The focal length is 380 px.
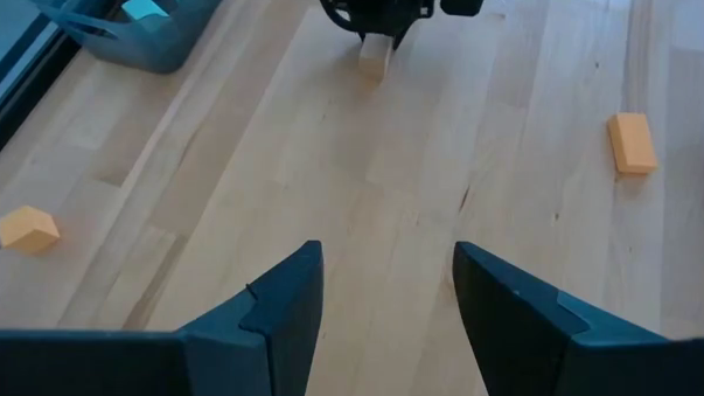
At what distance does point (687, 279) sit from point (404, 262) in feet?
0.838

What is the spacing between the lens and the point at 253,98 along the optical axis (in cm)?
42.1

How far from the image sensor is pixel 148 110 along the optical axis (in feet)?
1.371

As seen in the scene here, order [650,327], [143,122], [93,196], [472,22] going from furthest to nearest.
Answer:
[472,22] > [143,122] > [93,196] > [650,327]

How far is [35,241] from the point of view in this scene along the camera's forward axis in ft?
1.130

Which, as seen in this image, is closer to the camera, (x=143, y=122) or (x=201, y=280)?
(x=201, y=280)

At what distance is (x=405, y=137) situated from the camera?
399 millimetres

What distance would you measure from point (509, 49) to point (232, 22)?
0.336m

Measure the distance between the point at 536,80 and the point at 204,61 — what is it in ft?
1.255

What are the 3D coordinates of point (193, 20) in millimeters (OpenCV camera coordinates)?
(-185, -207, 436)

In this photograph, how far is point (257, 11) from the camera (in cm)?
47.1

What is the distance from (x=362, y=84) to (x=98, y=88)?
0.998 feet

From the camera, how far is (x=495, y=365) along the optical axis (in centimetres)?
8.1

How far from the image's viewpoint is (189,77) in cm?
43.4

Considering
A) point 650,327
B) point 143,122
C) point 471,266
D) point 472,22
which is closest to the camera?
point 471,266

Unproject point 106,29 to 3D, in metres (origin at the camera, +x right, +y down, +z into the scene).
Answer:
(-0.249, -0.170, 0.378)

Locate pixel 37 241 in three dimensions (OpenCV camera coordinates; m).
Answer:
(-0.293, 0.040, 0.346)

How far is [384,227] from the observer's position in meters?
0.362

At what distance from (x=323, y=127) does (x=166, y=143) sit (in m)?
0.169

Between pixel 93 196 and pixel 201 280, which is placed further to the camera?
pixel 93 196

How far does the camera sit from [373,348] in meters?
0.322

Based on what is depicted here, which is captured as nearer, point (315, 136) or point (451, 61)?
point (315, 136)

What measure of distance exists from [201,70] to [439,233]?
0.325 metres
